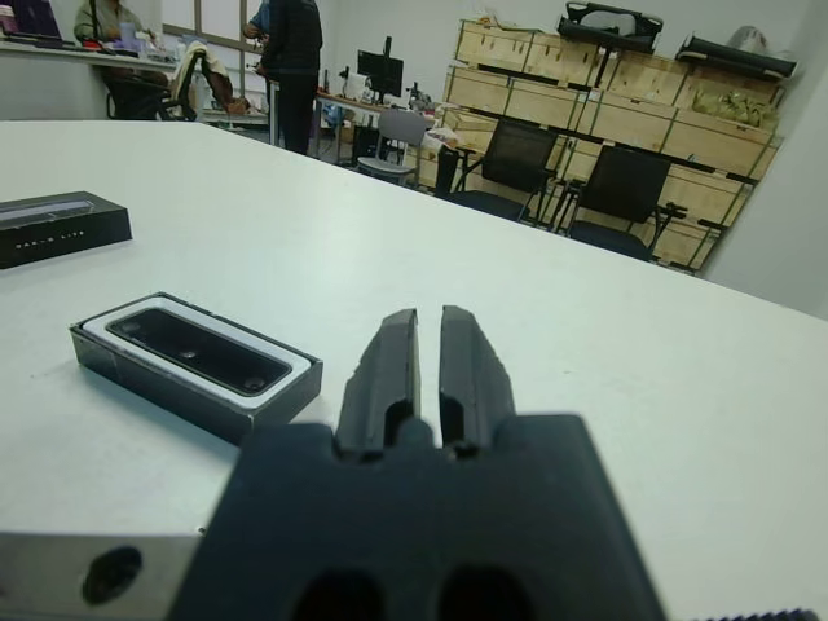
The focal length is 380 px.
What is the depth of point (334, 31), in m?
4.187
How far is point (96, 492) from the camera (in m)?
0.134
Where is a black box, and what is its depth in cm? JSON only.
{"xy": [190, 361], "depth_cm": 17.3}
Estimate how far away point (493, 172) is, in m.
2.824
